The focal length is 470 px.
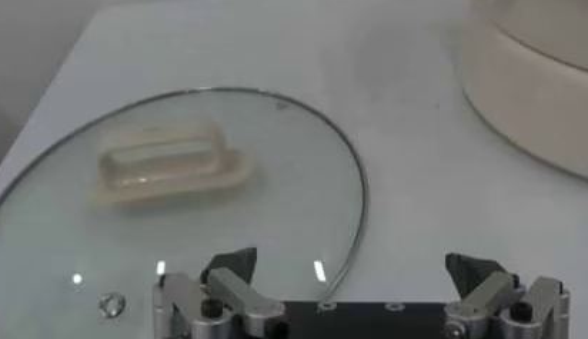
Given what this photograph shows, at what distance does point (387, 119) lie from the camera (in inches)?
16.38

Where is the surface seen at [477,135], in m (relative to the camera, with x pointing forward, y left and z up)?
(0.388, -0.156, 0.029)

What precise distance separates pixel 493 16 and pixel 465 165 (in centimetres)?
11.5

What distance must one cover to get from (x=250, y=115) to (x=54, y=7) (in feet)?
1.26

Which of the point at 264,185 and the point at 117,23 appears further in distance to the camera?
the point at 117,23

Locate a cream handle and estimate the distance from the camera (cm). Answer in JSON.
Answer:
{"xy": [170, 166], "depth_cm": 33.5}

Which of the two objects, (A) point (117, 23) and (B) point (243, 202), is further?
(A) point (117, 23)

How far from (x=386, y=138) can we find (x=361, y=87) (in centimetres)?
7.7

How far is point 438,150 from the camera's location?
14.98 inches

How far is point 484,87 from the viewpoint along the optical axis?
0.38 m

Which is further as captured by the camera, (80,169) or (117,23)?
(117,23)

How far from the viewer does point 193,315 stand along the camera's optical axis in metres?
0.15

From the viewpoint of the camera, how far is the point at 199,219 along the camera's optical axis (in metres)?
0.34

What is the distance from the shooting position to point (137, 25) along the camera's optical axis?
1.938ft

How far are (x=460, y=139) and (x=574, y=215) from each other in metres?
0.11

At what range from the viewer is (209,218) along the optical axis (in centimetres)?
34.5

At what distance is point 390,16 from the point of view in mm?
553

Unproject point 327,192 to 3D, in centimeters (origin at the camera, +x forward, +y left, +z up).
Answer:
(35.3, -2.6, -1.7)
